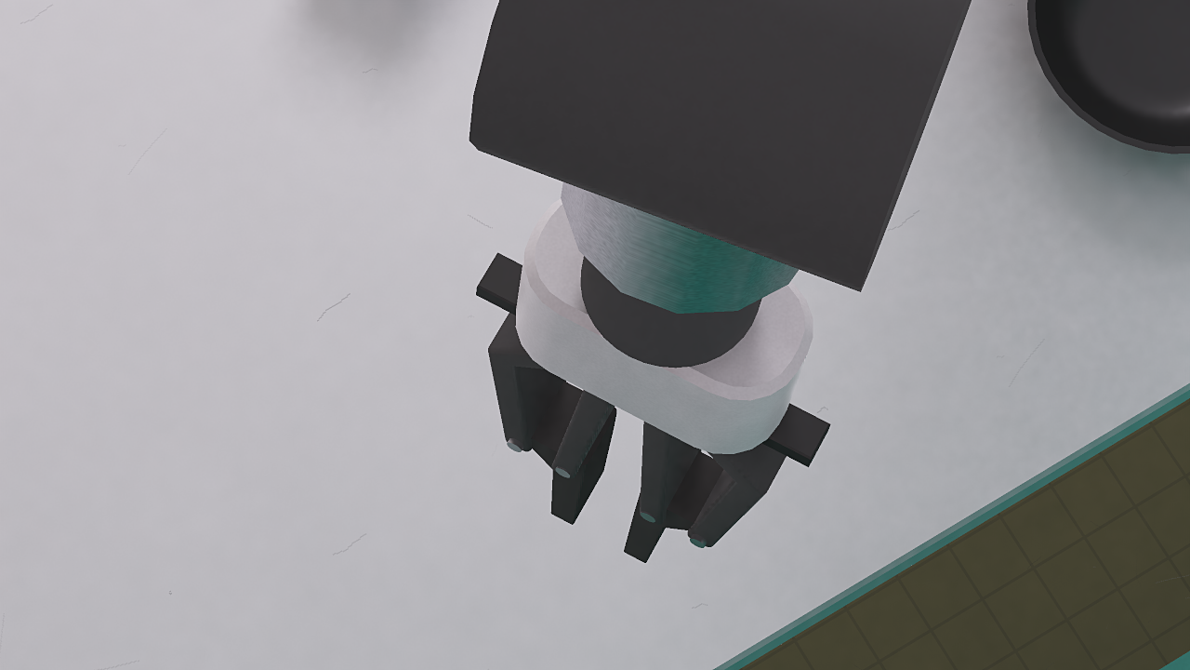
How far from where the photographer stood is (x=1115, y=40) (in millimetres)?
1233

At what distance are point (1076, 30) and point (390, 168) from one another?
0.895 feet

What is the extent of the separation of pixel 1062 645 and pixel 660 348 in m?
1.191

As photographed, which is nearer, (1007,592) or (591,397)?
(591,397)

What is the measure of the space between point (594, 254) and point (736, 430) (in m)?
0.090

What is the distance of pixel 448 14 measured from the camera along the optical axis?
1.239m

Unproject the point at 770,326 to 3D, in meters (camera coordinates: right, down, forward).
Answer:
(0.042, -0.002, 0.755)

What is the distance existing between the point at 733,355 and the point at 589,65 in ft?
0.507

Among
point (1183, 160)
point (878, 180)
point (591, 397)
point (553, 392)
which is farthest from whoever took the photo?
point (1183, 160)

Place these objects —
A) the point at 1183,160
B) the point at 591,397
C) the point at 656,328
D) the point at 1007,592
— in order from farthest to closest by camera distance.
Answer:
the point at 1007,592, the point at 1183,160, the point at 591,397, the point at 656,328

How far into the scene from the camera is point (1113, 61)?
123.1 centimetres

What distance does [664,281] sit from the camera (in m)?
0.685

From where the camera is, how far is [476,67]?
1.234 m

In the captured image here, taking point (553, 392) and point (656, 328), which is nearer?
point (656, 328)

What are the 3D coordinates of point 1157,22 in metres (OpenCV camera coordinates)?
(0.220, -0.122, 1.235)

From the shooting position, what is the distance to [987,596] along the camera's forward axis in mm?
1890

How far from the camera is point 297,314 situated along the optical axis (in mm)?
1208

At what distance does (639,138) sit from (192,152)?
0.630 metres

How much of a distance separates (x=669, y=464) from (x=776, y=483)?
14.79 inches

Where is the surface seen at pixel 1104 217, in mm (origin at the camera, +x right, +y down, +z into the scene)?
(197, -45, 1219)

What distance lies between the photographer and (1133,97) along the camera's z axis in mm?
1227

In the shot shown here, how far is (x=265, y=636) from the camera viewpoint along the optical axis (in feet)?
3.859
